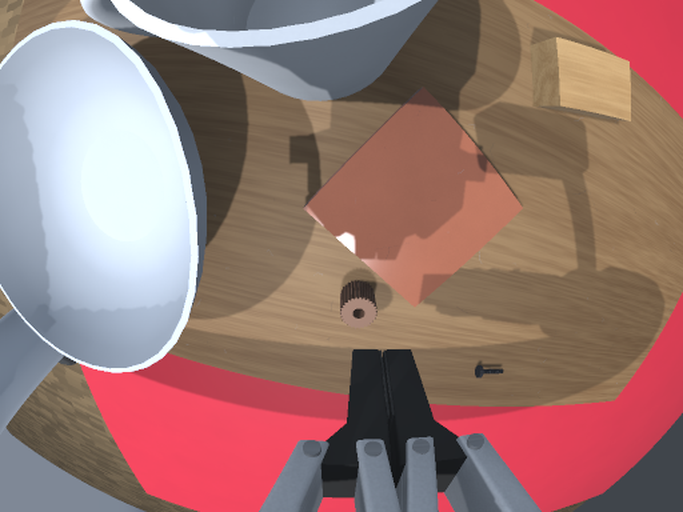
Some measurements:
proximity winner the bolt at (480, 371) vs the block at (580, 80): the block
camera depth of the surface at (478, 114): 14.6 centimetres
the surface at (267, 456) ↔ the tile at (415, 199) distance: 27.8 centimetres
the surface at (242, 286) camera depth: 18.8 centimetres
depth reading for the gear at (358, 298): 16.8 centimetres
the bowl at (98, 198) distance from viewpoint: 16.0 centimetres
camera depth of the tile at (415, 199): 15.6 centimetres
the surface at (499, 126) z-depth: 14.8 centimetres
